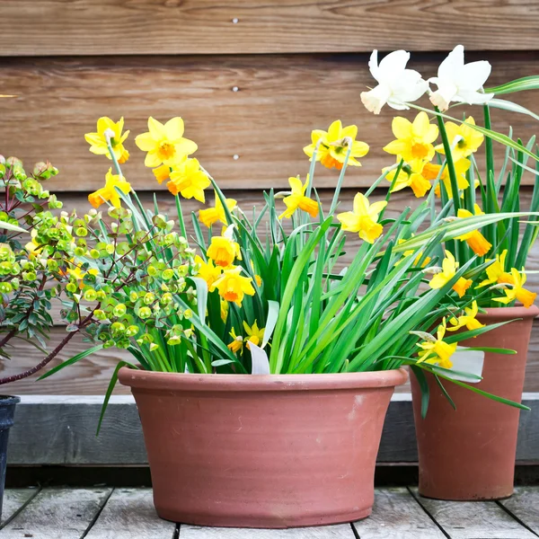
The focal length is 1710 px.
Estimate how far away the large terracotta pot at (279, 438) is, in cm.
192.7
